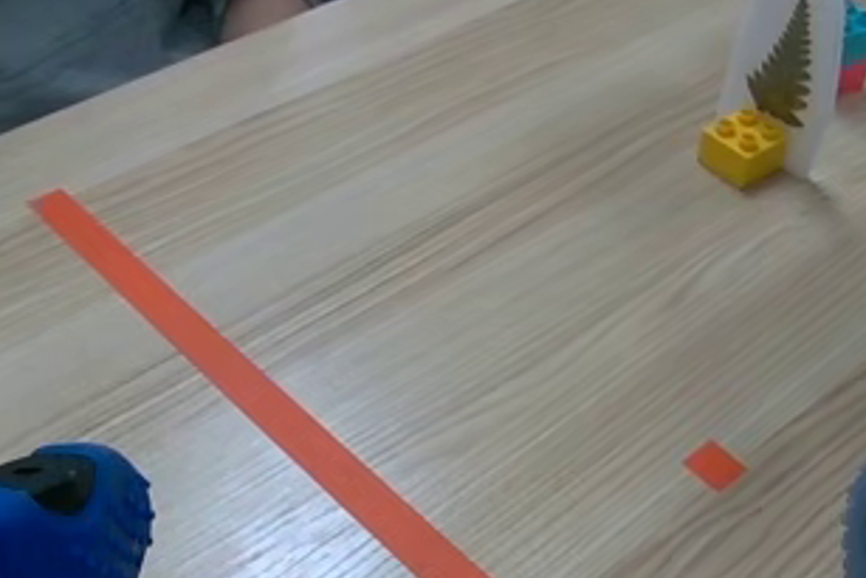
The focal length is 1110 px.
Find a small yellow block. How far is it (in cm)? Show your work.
Pixel: (743, 145)
Endpoints: (700, 149), (785, 149)
Span in the image = 785 − 700 = 85 px
Real span ≈ 4.2 cm
Distance from the camera = focal length × real span / span in the image = 1110 × 4.2 / 85 = 54.8 cm
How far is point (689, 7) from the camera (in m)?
0.693
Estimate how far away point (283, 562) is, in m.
0.410
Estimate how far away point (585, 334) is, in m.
0.495
